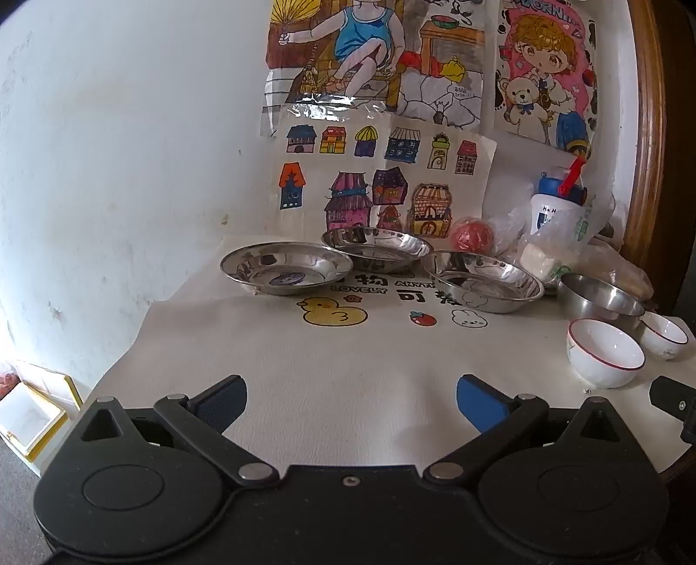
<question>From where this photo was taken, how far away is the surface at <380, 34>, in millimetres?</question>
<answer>417 millimetres.</answer>
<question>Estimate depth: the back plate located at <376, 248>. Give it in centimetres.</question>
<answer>49.1 centimetres.</answer>
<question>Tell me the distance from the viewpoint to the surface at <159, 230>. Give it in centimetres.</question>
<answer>54.9 centimetres.</answer>
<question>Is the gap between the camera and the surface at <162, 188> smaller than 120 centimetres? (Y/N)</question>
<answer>Y.</answer>
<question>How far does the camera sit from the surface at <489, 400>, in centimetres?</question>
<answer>10.7 centimetres.</answer>
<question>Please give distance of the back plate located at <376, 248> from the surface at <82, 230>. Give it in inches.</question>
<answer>25.4 inches.</answer>
